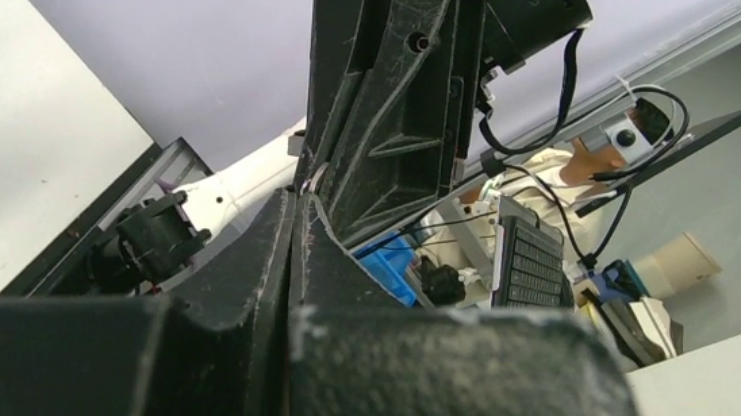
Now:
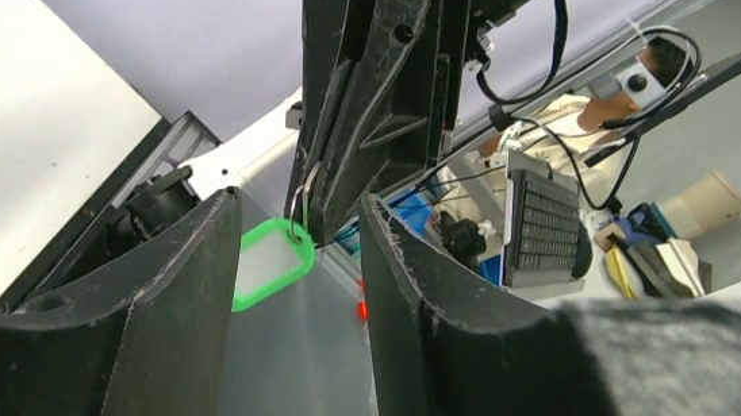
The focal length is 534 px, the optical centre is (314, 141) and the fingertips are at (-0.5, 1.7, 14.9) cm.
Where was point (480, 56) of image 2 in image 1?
[482, 104]
